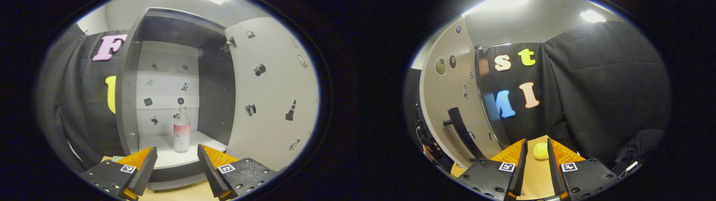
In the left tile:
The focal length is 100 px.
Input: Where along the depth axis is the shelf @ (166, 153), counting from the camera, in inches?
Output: About 12.9 inches from the camera.
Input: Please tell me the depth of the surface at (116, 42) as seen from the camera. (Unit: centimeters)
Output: Somewhere near 54.5 centimeters.
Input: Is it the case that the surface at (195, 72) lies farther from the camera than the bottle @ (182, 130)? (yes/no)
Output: yes
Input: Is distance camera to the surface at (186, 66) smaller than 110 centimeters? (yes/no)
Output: yes
